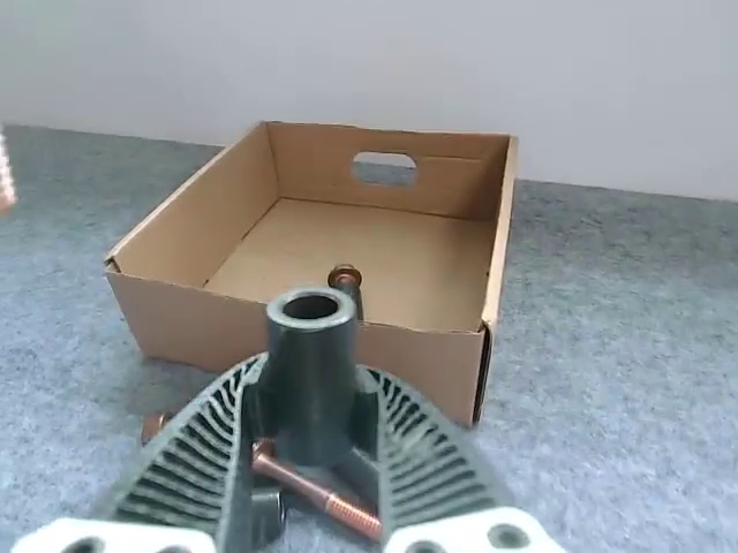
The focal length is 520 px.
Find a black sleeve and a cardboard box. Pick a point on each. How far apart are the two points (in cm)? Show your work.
Black sleeve: at (308, 369), depth ≈ 10.1 cm
Cardboard box: at (236, 325), depth ≈ 23.6 cm
Difference in the image plane ≈ 4.6 cm
Depth difference = 23.6 − 10.1 = 13.5 cm
Total distance = √(difference in the image plane² + depth difference²) = √(4.6² + 13.5²) = 14.3 cm
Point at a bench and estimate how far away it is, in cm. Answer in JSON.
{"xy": [611, 381], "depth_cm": 26.3}
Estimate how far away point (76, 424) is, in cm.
27.1
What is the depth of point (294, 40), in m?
0.41
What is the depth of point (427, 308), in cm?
31.3
